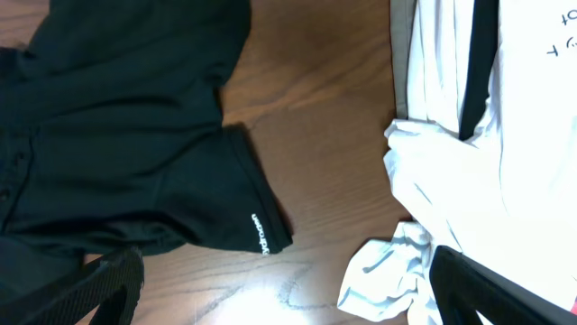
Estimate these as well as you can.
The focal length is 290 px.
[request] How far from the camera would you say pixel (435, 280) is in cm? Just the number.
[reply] 9
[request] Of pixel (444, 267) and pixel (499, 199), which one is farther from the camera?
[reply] pixel (499, 199)
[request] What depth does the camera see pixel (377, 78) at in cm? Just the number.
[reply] 35
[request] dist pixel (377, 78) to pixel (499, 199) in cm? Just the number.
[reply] 18
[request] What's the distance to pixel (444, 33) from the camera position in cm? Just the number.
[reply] 32
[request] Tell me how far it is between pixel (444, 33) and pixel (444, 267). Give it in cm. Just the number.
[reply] 31
